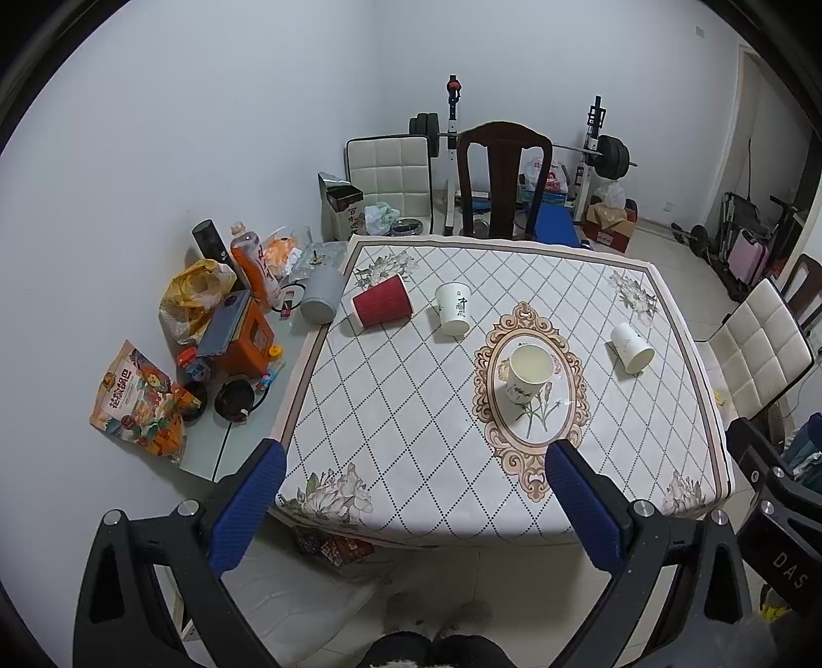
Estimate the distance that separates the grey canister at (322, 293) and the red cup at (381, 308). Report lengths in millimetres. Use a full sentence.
Between the grey canister at (322, 293) and the red cup at (381, 308), the distance is 125 millimetres.
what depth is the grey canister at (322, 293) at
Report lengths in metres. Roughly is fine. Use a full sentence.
The grey canister at (322, 293) sits 0.60 metres from the camera.
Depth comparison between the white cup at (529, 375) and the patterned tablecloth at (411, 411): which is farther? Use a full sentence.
Between the white cup at (529, 375) and the patterned tablecloth at (411, 411), the object deeper in the scene is the patterned tablecloth.
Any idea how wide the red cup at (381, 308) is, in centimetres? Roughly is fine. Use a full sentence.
The width of the red cup at (381, 308) is 10 centimetres.
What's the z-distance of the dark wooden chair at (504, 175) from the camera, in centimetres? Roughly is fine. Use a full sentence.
The range from the camera to the dark wooden chair at (504, 175) is 116 centimetres.
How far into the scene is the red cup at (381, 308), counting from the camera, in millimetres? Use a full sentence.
From the lens, the red cup at (381, 308) is about 586 millimetres away.
